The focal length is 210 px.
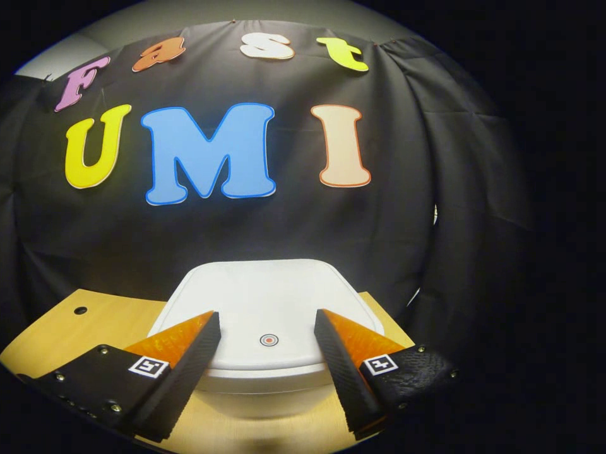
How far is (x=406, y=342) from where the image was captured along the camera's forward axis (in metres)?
0.418

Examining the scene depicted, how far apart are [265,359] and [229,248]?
435 mm

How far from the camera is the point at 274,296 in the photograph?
0.681 feet

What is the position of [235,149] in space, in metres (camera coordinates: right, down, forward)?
(-0.161, -0.226, 0.453)

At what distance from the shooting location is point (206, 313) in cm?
13.4

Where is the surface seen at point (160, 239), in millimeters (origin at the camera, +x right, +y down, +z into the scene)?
(-387, 37, 449)

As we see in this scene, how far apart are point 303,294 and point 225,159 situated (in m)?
0.415

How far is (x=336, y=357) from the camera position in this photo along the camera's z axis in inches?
3.70

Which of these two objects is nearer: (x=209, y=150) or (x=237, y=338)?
(x=237, y=338)

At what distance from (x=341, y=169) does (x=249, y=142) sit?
0.867 ft

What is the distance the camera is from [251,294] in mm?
208

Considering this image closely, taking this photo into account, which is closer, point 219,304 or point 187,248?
point 219,304

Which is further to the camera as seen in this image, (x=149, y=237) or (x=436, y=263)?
(x=436, y=263)

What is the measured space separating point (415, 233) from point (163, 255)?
0.837 meters

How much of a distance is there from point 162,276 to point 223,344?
19.57 inches

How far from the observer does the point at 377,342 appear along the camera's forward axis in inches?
3.89

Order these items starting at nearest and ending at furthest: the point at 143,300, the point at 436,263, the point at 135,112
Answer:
the point at 135,112 → the point at 143,300 → the point at 436,263

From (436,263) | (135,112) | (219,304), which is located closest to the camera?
(219,304)

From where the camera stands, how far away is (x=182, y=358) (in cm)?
6.8

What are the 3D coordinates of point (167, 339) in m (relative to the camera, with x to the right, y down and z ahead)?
(-0.079, 0.079, 0.083)

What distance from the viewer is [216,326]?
0.428 feet

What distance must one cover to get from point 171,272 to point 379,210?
66.8 cm

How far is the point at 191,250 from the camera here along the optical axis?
1.586ft
